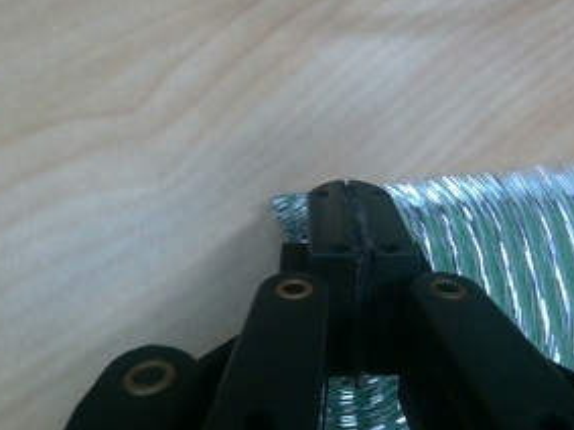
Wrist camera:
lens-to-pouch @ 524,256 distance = 12.0cm
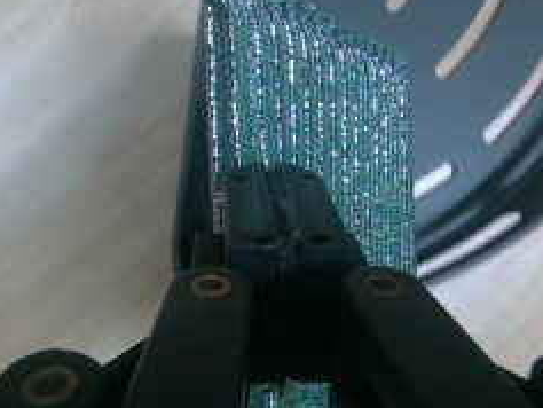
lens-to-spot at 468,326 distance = 25.8cm
